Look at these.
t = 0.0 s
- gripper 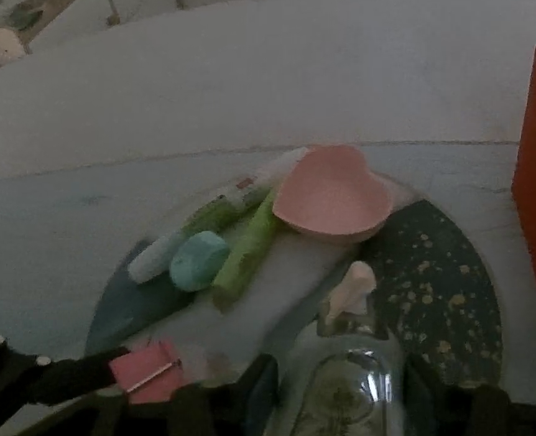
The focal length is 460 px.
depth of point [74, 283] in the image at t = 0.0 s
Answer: About 28.8 cm.
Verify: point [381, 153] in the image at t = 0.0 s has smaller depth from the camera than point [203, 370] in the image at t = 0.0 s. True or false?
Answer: False.
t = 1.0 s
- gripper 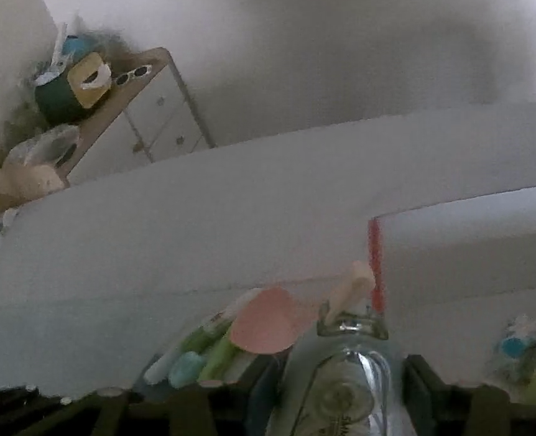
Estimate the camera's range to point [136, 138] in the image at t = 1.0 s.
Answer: About 108.8 cm.
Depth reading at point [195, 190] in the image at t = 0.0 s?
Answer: About 31.2 cm.
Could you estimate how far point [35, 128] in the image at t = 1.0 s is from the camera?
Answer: About 105.1 cm.
